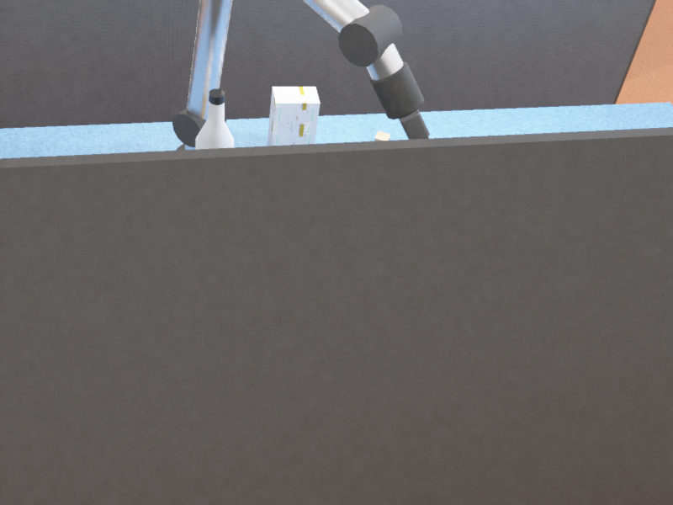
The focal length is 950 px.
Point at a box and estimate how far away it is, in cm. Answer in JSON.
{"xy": [293, 115], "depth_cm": 207.3}
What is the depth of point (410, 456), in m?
1.979
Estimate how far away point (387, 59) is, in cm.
162.6
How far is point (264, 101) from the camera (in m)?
2.540
